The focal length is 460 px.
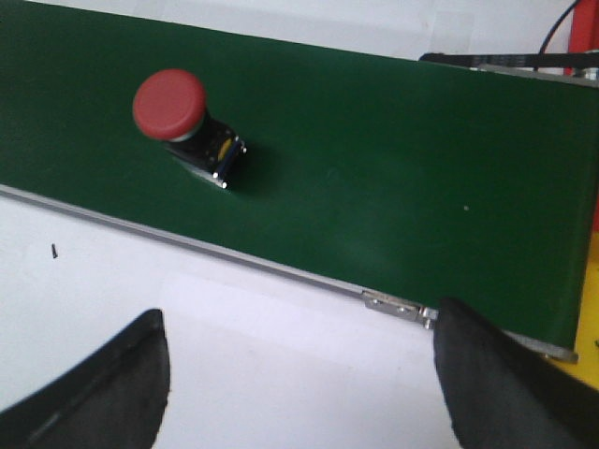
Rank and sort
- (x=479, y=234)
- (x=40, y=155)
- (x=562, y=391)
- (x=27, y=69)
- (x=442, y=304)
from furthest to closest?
1. (x=27, y=69)
2. (x=40, y=155)
3. (x=479, y=234)
4. (x=442, y=304)
5. (x=562, y=391)

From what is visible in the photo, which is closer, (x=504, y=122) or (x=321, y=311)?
(x=504, y=122)

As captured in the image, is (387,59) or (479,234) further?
(387,59)

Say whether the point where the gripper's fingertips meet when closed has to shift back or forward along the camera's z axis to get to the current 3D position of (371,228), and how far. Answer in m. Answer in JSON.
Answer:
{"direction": "forward", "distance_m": 0.156}

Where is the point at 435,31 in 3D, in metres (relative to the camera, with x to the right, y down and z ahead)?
(0.115, -0.150, 0.382)

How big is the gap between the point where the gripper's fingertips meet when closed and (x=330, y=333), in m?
0.22

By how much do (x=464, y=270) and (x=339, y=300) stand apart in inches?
4.08

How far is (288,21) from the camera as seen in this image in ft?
1.35

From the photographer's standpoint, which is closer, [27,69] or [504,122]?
[504,122]

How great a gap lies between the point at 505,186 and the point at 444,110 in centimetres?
5.9

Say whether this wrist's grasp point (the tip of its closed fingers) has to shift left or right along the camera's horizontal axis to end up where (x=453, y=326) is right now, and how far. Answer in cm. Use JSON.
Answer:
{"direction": "right", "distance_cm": 3.1}

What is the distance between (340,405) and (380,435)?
0.102ft

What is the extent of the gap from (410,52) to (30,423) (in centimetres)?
37.6

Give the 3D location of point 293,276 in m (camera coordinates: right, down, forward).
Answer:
(-0.002, 0.046, 0.341)

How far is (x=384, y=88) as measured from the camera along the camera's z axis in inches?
11.69

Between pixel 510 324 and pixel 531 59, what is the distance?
16.7 centimetres

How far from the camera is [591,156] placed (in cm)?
26.3

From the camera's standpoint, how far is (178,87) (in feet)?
0.76

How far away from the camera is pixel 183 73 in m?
0.24

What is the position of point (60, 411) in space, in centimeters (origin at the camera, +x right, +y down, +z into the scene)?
(-3.6, 3.0, 7.1)

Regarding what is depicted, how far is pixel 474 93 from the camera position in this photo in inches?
11.25

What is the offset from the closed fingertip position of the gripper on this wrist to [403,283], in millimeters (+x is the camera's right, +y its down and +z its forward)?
(57, 8, 143)

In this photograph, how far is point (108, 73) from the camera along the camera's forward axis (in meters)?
0.34

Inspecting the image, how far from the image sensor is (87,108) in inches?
13.13

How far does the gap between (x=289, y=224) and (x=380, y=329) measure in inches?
4.15

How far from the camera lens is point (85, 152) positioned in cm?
32.2

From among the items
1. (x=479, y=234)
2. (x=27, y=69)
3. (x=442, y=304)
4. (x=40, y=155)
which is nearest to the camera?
(x=442, y=304)
